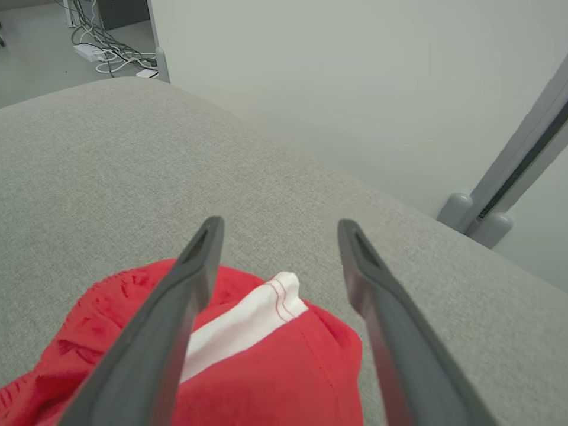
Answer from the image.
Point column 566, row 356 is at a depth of twenty-one centimetres.
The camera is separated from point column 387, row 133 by fifty-six centimetres.
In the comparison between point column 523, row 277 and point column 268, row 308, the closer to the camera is point column 268, row 308.
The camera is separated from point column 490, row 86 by forty-two centimetres.
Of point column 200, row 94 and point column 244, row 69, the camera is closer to point column 244, row 69.
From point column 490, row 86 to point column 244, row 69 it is fifty-four centimetres.
